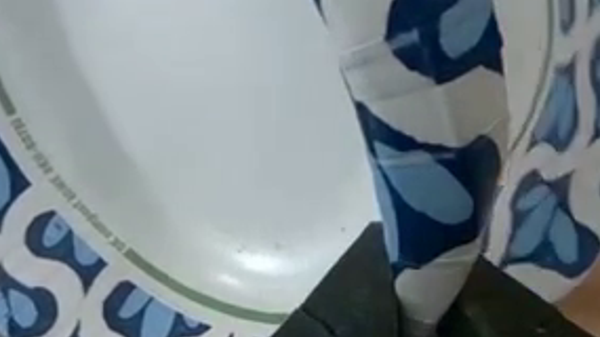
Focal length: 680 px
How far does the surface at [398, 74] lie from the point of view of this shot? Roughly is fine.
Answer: roughly 6 centimeters
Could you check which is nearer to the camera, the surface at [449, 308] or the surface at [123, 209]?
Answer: the surface at [449, 308]
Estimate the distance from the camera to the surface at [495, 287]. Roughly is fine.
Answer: roughly 8 centimeters
